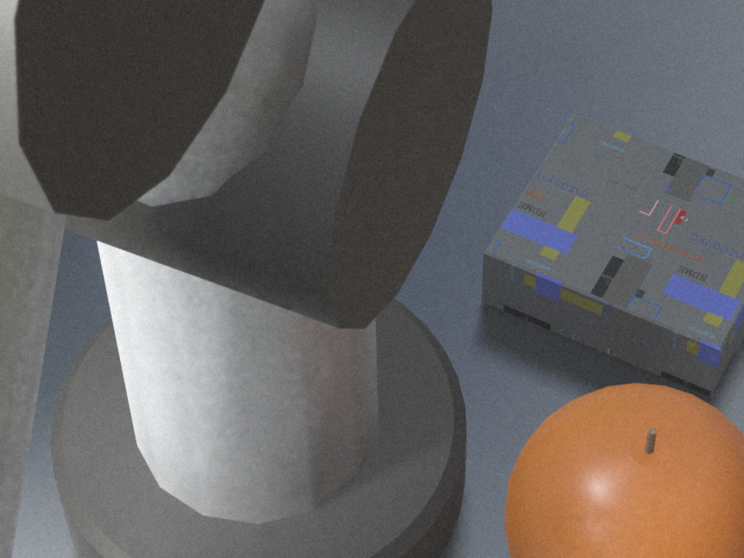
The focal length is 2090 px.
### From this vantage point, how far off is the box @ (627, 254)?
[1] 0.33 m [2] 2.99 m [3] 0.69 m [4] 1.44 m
[3] 0.69 m

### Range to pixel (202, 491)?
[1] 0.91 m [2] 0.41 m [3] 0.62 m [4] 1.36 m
[3] 0.62 m

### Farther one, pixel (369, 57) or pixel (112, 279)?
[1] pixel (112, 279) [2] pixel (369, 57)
[1] pixel (112, 279)

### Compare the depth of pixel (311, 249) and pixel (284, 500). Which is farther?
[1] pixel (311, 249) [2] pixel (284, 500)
[2] pixel (284, 500)

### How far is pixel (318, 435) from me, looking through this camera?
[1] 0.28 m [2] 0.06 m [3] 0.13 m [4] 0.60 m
[4] 0.60 m

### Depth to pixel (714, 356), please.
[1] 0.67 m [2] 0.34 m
[1] 0.67 m

